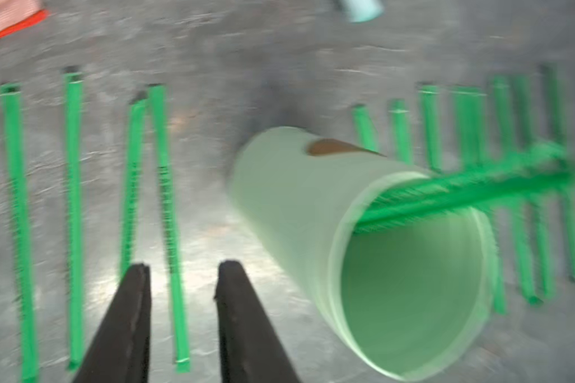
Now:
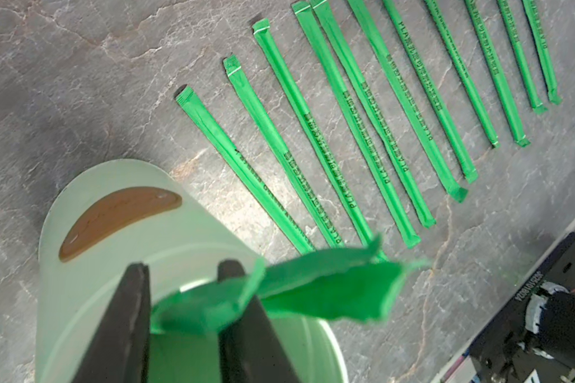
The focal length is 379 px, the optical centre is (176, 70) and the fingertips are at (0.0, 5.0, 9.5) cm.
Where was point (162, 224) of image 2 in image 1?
[382, 160]
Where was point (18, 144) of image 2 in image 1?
[252, 88]
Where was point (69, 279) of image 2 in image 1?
[318, 166]
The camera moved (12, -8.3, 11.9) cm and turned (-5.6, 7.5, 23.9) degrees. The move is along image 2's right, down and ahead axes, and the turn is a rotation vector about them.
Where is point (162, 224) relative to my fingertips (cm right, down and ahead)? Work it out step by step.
Match in image 1: (382, 160)
Lens distortion: small
Without the rotation = (382, 160) rotated by (5.6, -7.5, -23.9) degrees = (331, 44)
Parallax in y = 44 - 224 = -180 px
Pixels from centre = 44 - 70 = -26 px
Depth = (focal length × move down - pixels from centre × move ahead) / parallax = (379 × (-8.3) - (-26) × 11.9) / (-180) = (-3145.7 - (-309.4)) / (-180) = -2836.3 / (-180) = 15.8 cm
Right of the camera ≈ -0.6 cm
Down from the camera ≈ 6.0 cm
From the fingertips = (right, down, depth) - fingertips = (-0.6, 6.0, 15.8) - (0.0, 5.0, 9.5) = (-0.6, 1.0, 6.3) cm
Would the fingertips close on that exact spot? no
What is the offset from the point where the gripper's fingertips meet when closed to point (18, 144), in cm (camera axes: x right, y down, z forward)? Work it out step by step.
Match in image 1: (252, 88)
Lens distortion: small
Without the rotation = (252, 88) rotated by (5.6, -7.5, -23.9) degrees = (196, 30)
Parallax in x = 196 - 18 = 178 px
Pixels from centre = 196 - 176 = 20 px
Depth = (focal length × move right - pixels from centre × move ahead) / parallax = (379 × 12 - 20 × 11.9) / 178 = (4548 - 238) / 178 = 4310 / 178 = 24.2 cm
Right of the camera ≈ -10.1 cm
Down from the camera ≈ 4.4 cm
From the fingertips = (right, down, depth) - fingertips = (-10.1, 4.4, 24.2) - (0.0, 5.0, 9.5) = (-10.1, -0.6, 14.7) cm
Would the fingertips close on that exact spot? no
